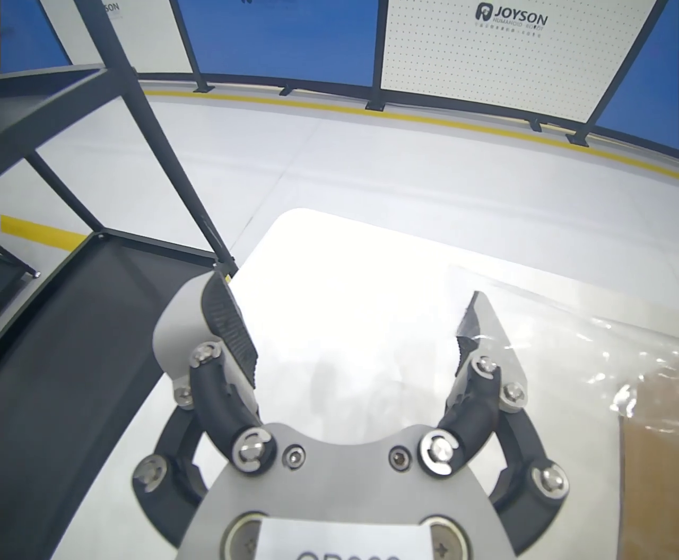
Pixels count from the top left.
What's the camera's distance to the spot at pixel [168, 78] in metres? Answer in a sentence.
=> The distance between the lens and the spot at pixel [168, 78] is 1.98 metres.
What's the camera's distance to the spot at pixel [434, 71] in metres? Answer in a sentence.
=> The distance between the lens and the spot at pixel [434, 71] is 1.61 metres.
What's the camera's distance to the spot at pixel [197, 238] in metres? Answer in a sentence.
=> The distance between the lens and the spot at pixel [197, 238] is 1.11 metres.
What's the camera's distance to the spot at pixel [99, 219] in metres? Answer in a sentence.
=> The distance between the lens and the spot at pixel [99, 219] is 1.16 metres.
